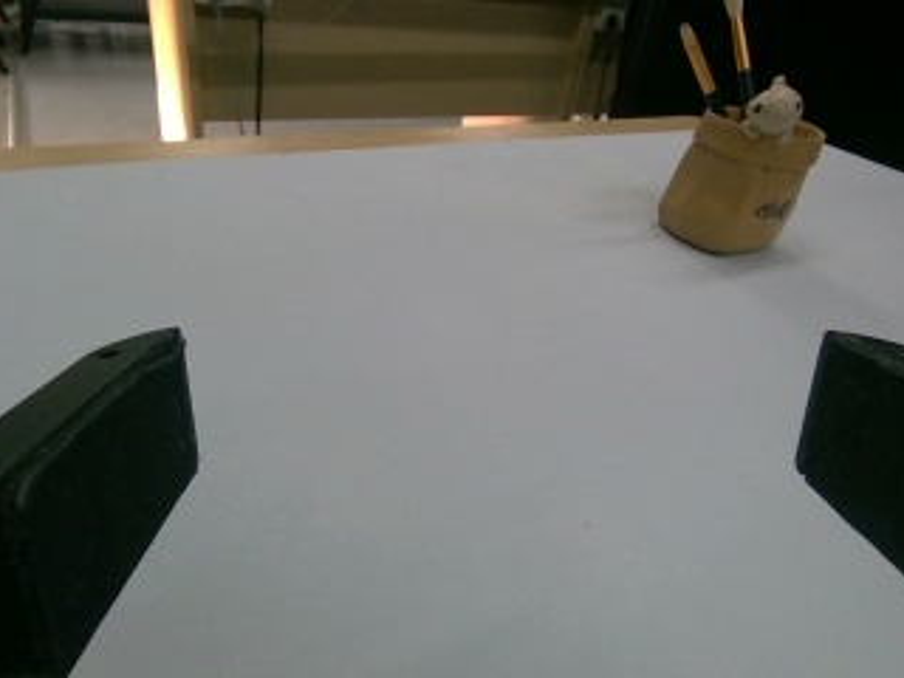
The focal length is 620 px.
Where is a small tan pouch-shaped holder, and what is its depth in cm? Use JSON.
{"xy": [730, 199], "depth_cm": 37.4}
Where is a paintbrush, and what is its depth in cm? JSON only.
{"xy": [693, 46], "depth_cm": 36.4}
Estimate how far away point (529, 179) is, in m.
0.464
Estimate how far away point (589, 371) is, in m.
0.274
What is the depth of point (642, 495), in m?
0.218
